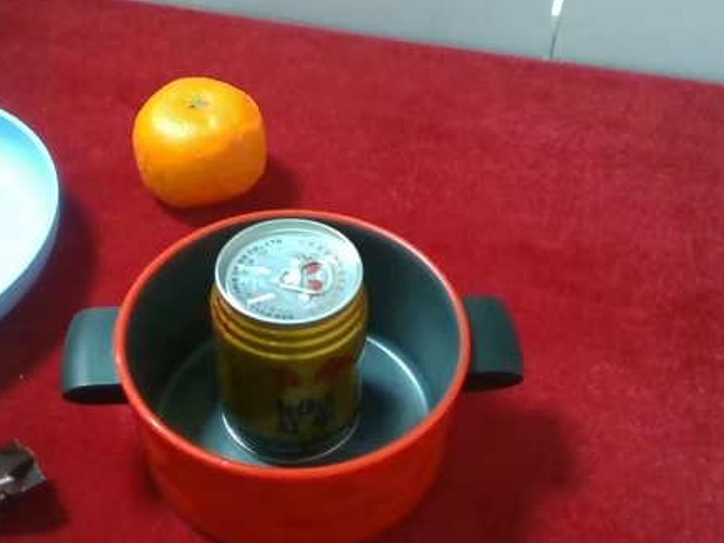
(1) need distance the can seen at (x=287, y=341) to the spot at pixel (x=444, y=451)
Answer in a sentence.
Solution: The actual distance between the can seen at (x=287, y=341) and the spot at pixel (x=444, y=451) is close to 10.9 cm.
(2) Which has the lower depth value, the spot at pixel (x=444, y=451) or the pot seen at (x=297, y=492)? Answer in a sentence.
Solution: Of the spot at pixel (x=444, y=451) and the pot seen at (x=297, y=492), the camera is closer to the pot seen at (x=297, y=492).
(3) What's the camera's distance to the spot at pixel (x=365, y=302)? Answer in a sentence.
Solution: The spot at pixel (x=365, y=302) has a depth from the camera of 41.0 cm.
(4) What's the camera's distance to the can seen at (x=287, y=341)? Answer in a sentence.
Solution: The image puts the can seen at (x=287, y=341) at a depth of 38.7 cm.
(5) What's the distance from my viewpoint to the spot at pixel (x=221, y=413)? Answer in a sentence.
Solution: The camera sees the spot at pixel (x=221, y=413) at a depth of 46.2 cm.
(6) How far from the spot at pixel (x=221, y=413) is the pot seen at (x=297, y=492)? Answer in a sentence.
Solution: The spot at pixel (x=221, y=413) lies at a distance from the pot seen at (x=297, y=492) of about 10.3 cm.
